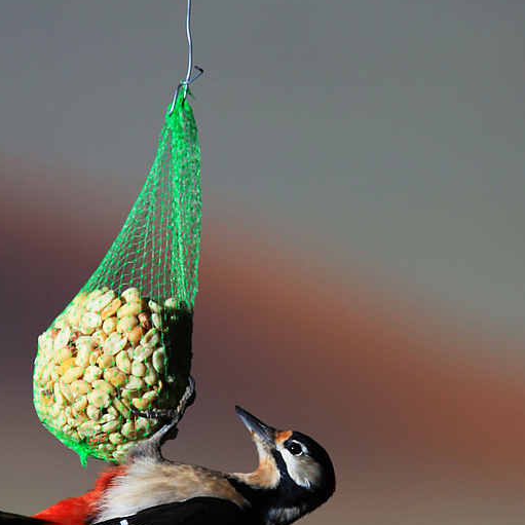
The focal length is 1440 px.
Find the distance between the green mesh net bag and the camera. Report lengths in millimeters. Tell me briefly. Depth: 710mm.
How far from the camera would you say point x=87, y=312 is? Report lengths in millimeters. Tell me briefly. Close to 720mm.
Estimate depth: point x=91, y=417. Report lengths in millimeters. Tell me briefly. Its depth is about 710mm.
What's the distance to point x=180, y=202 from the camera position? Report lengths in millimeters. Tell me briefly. 757mm from the camera.
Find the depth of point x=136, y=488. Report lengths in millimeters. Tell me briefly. Depth: 727mm.
